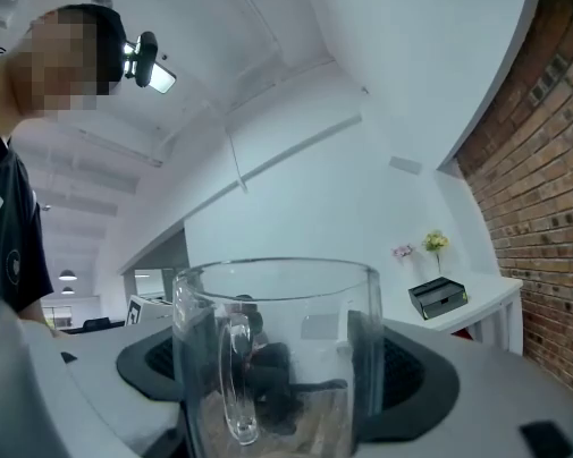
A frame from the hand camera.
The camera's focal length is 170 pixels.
Question: Not the pixel distance, the real one: how far is point 143,278 from point 369,200? In m, please.
Answer: approximately 5.66 m

Question: Estimate how far from the lens point 416,198 is. In m, please.
Answer: approximately 1.04 m

Question: What depth would a depth sensor at the camera report for point 362,125? In m, please.
Answer: approximately 1.25 m

Question: Give the depth of point 362,154 relative to the camera. In m, please.
Answer: approximately 1.23 m

Question: Could you tell me how far apart point 121,215 and point 384,111 really are? In m, please.
Answer: approximately 5.09 m

Question: Check if point 384,111 is closer to camera than point 143,278. Write 1 for yes and 0 for no.
Answer: 1

Question: How far is point 121,215 from where the picture was taken? In m, please.
Answer: approximately 3.09 m

